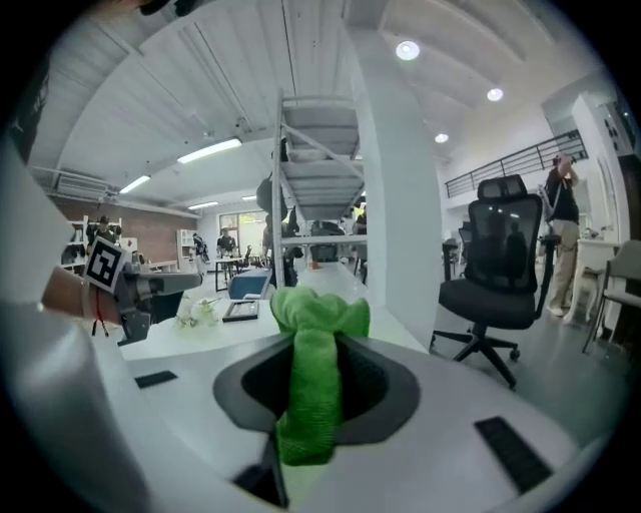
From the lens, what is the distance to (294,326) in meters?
0.094

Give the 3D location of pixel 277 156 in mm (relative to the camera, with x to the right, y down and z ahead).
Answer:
(-231, -520, 680)

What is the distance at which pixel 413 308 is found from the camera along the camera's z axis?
50.8cm

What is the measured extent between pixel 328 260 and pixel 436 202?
2.508 m

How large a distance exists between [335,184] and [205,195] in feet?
16.255

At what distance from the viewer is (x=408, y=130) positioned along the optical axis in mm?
450

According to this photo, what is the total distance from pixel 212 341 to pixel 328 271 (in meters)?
1.612

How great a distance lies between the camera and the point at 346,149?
3.916 feet

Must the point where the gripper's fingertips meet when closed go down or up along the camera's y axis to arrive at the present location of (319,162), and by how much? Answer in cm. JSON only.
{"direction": "up", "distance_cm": 56.7}

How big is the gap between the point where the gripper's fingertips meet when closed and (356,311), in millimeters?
35

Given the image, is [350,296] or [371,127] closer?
[371,127]

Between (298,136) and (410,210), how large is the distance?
68.8cm

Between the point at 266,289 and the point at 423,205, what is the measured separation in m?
0.799

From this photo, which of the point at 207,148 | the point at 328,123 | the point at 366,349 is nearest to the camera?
the point at 366,349

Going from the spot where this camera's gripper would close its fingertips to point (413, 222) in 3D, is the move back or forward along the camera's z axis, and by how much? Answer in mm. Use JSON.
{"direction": "forward", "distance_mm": 375}

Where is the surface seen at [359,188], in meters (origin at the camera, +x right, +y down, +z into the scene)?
(0.303, -0.565, 1.165)

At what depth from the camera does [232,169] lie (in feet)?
9.679

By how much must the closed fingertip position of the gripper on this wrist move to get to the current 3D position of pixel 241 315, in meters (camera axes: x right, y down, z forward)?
(-0.259, 0.139, 0.337)

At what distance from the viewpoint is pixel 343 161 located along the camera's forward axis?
27.67 inches

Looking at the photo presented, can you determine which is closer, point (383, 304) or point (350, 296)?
point (383, 304)

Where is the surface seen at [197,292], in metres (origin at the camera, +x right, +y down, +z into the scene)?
(-2.918, 0.822, 2.883)

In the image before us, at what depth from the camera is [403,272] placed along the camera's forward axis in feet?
1.627

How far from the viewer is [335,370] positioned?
78mm

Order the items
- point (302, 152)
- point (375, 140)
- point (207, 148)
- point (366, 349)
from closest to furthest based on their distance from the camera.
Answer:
point (366, 349), point (375, 140), point (302, 152), point (207, 148)

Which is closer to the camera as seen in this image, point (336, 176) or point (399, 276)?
point (399, 276)

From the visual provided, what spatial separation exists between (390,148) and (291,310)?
62.8 centimetres

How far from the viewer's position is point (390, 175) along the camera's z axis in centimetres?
46.9
